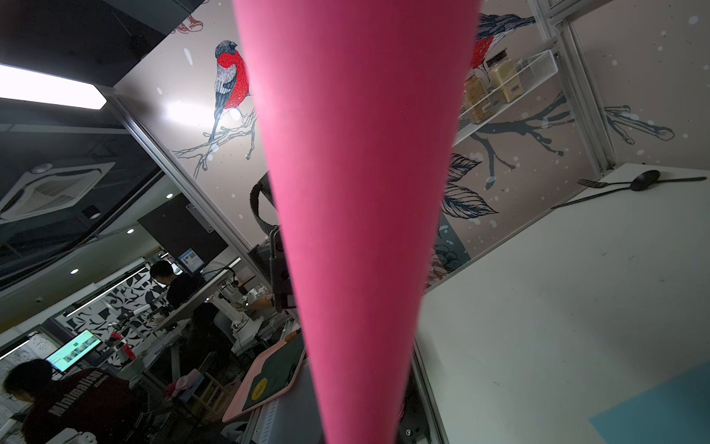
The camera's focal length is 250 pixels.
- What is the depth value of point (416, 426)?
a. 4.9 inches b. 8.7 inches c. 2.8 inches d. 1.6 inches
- c
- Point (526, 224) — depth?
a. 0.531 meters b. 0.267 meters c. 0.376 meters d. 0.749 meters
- d
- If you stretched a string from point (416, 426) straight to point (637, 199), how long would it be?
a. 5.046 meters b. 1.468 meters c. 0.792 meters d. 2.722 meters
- c
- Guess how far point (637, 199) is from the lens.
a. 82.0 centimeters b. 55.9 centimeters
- b
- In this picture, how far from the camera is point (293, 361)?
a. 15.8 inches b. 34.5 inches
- b
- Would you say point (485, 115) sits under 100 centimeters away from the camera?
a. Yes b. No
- a
